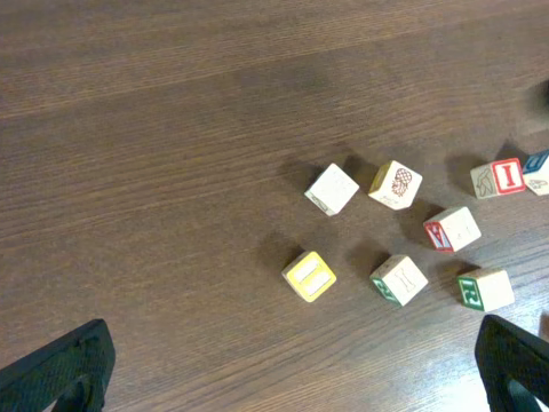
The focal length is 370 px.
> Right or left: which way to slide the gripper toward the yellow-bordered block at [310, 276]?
Right.
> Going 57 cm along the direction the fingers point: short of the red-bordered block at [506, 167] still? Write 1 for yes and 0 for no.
0
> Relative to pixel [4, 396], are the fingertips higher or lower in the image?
Higher.
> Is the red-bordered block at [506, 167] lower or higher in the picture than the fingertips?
Higher.
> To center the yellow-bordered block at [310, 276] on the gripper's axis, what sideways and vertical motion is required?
Right 1 cm, down 10 cm.
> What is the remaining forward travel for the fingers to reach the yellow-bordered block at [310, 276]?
17 cm.
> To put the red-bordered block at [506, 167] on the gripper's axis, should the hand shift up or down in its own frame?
Down.
